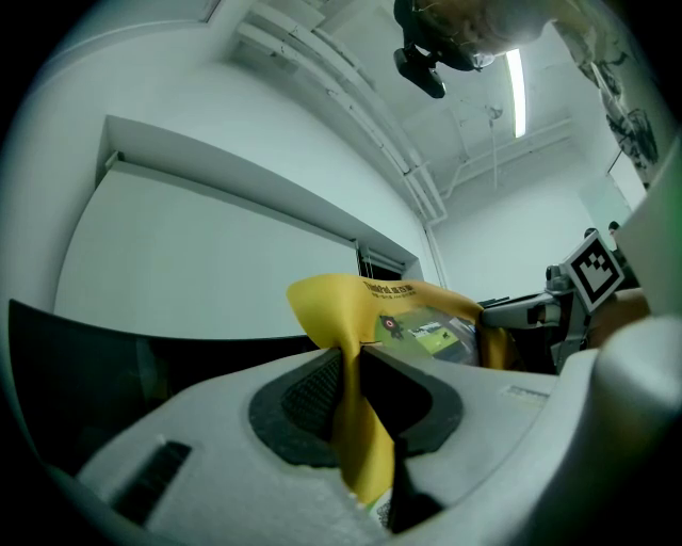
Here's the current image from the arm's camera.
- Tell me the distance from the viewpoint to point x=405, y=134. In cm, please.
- 117.6 centimeters
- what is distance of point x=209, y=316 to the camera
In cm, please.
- 37.2 centimeters
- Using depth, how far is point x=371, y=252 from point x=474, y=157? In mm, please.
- 2674 millimeters
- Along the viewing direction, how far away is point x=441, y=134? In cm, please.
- 164.3 centimeters
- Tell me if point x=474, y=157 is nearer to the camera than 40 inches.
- no
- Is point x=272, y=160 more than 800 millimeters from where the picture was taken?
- no
